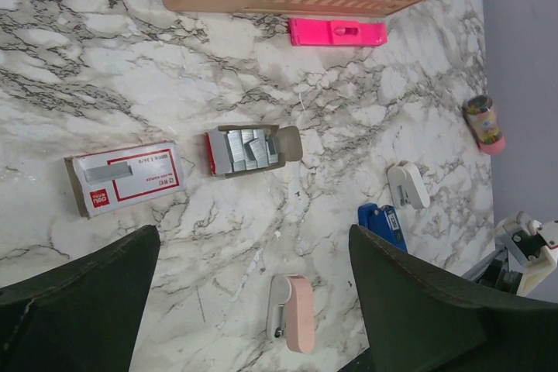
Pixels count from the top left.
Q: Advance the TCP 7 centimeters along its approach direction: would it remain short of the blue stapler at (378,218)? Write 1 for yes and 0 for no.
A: 1
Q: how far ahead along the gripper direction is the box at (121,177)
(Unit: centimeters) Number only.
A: 6.3
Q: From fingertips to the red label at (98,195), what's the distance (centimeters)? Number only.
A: 11.4
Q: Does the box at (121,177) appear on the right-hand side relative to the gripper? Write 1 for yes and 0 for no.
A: 0
